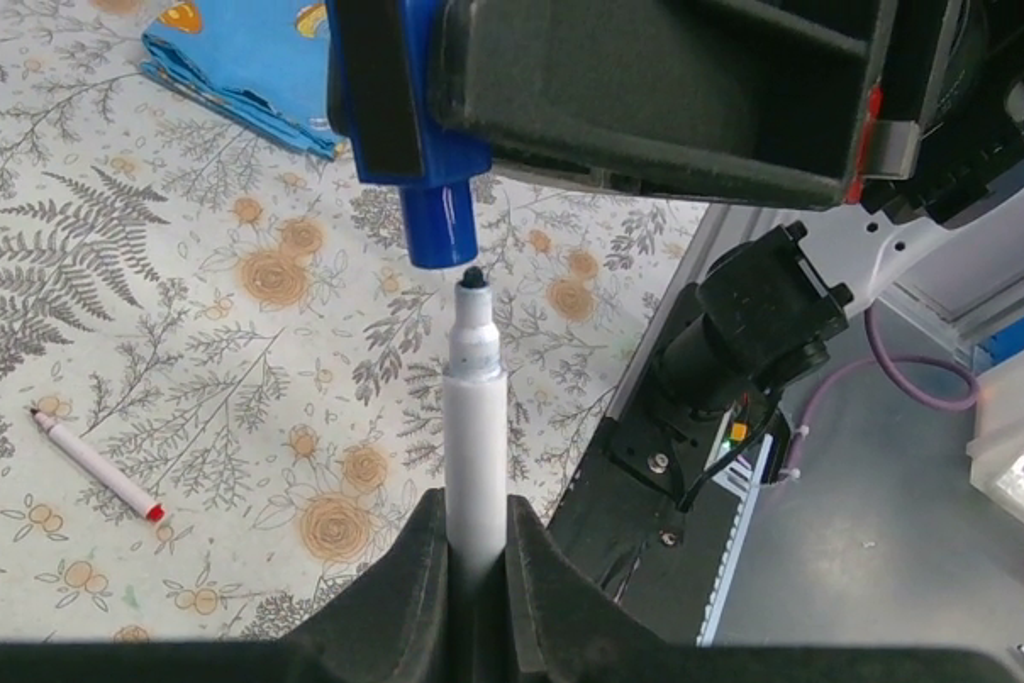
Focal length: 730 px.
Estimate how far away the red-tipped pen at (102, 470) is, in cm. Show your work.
Physical size ≈ 8.8 cm
Opposite edges: (30, 412), (162, 519)
Apparent size = √((162 - 30)² + (519 - 412)²) = 170 px
Distance = focal length × physical size / apparent size = 730 × 8.8 / 170 = 37.8 cm
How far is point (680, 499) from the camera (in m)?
0.50
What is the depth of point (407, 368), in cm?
47.8
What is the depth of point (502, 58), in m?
0.08
